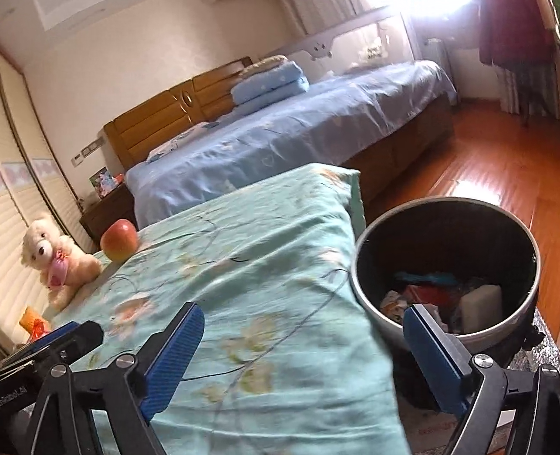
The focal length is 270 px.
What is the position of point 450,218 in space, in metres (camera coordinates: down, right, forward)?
(-0.012, 0.214, 0.289)

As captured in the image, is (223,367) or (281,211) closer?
(223,367)

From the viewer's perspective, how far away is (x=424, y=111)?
3.844 feet

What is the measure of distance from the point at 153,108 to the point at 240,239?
2525 millimetres

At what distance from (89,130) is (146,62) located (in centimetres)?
88.8

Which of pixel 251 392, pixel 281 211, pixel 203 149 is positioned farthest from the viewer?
pixel 203 149

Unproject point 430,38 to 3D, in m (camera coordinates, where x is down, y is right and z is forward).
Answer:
(-1.675, 1.274, 1.632)

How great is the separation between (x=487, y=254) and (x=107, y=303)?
23.11 inches

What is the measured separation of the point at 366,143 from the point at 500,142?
1036 mm

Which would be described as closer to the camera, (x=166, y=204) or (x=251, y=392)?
(x=251, y=392)

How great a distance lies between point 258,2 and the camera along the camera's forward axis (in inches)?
98.16

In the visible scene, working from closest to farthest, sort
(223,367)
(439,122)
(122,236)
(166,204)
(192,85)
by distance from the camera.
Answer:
(223,367) < (122,236) < (166,204) < (439,122) < (192,85)

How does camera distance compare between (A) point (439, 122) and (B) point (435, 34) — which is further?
(B) point (435, 34)

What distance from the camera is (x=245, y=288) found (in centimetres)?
27.6

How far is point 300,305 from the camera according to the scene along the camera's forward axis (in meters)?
0.220

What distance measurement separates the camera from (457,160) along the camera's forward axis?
118.1 cm

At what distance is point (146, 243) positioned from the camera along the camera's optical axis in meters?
0.521

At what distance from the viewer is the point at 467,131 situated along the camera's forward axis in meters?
1.412

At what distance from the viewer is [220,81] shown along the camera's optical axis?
8.381 feet

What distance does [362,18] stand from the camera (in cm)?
143.2

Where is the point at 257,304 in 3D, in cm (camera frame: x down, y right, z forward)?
(7.4, -2.2, 25.1)

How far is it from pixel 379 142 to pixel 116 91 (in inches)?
98.58

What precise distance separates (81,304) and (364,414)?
562 mm
